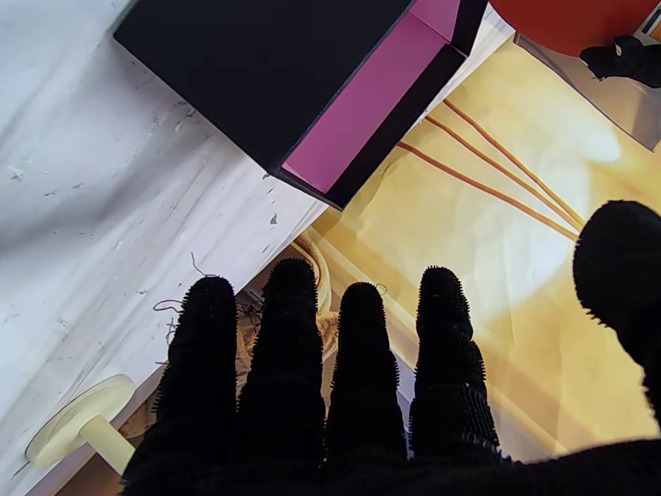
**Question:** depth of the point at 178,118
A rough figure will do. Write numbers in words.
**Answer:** Seven inches.

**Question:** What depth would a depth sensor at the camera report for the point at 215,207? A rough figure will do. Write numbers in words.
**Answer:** Eleven inches.

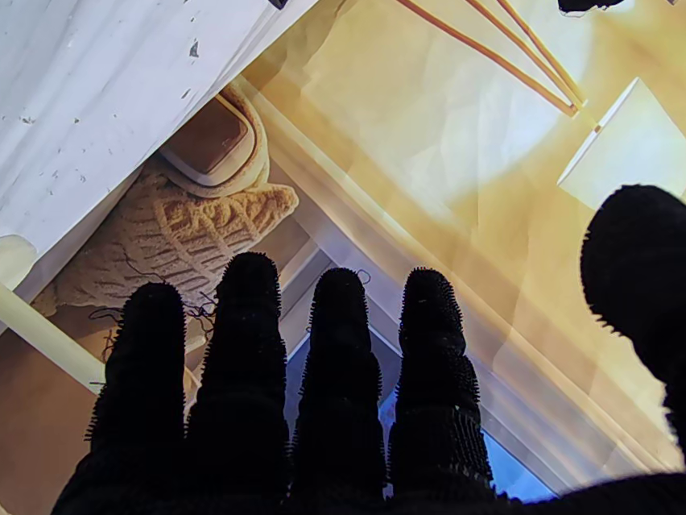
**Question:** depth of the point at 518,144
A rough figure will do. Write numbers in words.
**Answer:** Twenty-five inches.

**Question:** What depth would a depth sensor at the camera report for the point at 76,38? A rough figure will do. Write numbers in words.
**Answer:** Nine inches.

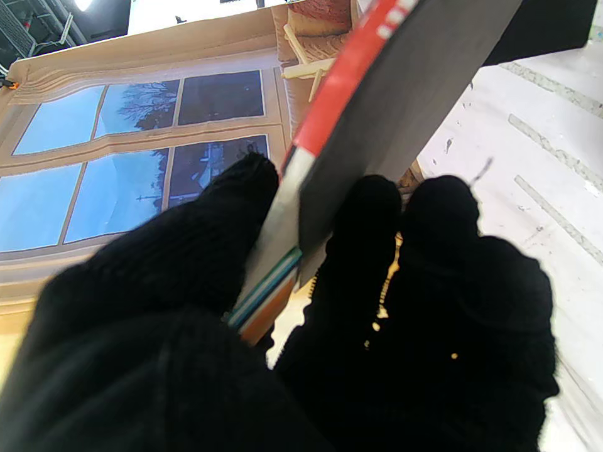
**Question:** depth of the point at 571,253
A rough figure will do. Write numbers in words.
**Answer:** Eleven inches.

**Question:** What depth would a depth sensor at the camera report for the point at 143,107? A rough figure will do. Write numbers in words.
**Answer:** Thirty-five inches.

